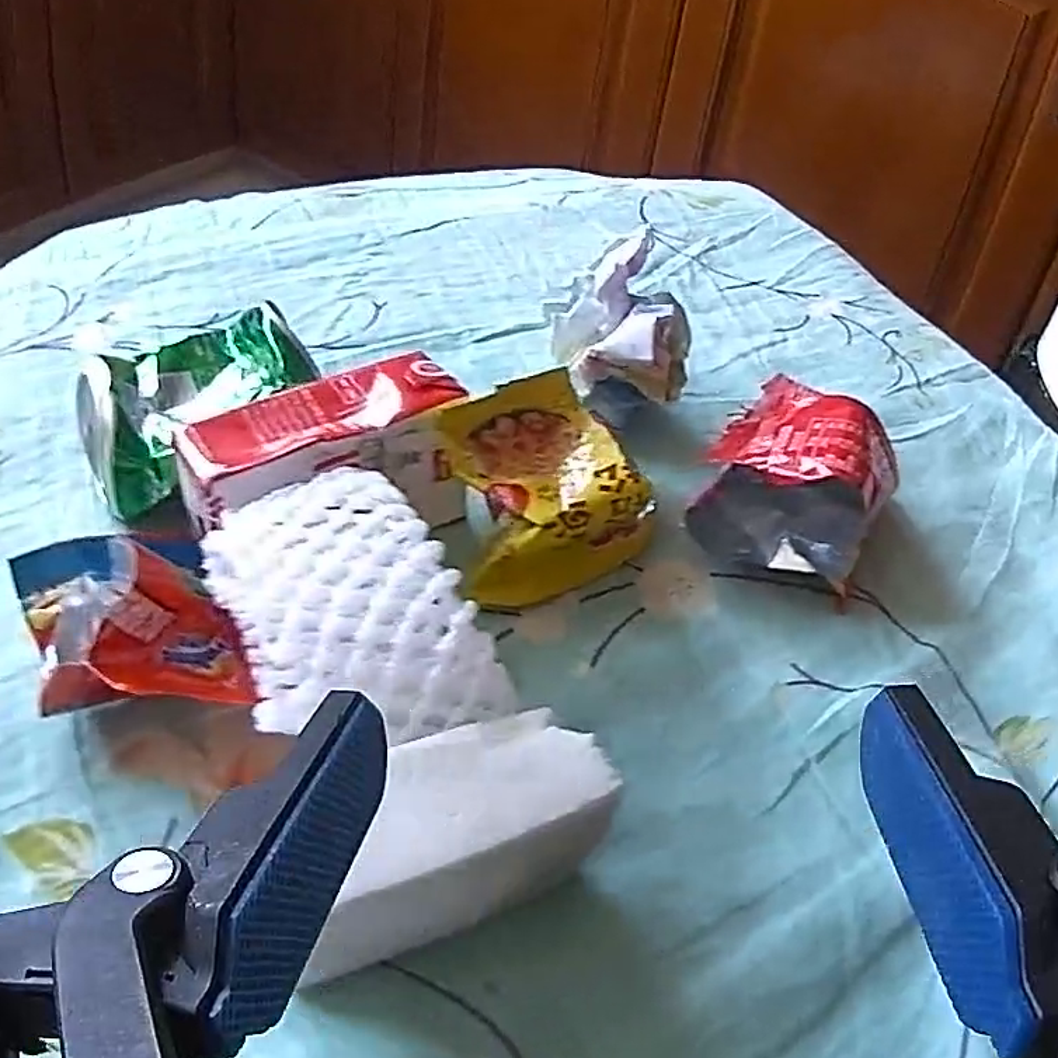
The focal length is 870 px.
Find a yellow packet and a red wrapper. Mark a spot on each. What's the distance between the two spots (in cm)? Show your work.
Yellow packet: at (550, 487), depth ≈ 24.4 cm
Red wrapper: at (797, 476), depth ≈ 24.9 cm
Gap in the image plane ≈ 7.1 cm
Depth gap = 24.9 − 24.4 = 0.5 cm
Distance = √(gap in the image plane² + depth gap²) = √(7.1² + 0.5²) = 7.1 cm
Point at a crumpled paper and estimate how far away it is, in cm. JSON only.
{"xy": [622, 320], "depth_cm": 29.1}
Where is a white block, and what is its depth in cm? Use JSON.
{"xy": [474, 825], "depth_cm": 15.2}
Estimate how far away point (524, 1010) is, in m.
0.165
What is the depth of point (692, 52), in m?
0.858
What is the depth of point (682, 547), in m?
0.285
